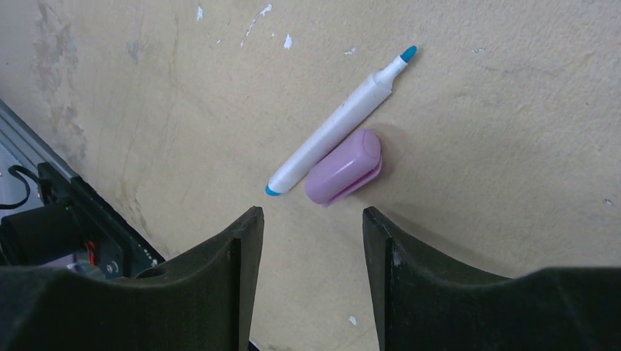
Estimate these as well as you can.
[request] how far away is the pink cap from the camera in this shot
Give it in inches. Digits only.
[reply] 5.6
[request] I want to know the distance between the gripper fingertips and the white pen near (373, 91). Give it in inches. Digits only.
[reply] 2.5
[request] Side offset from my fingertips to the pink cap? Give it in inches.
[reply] right 0.7
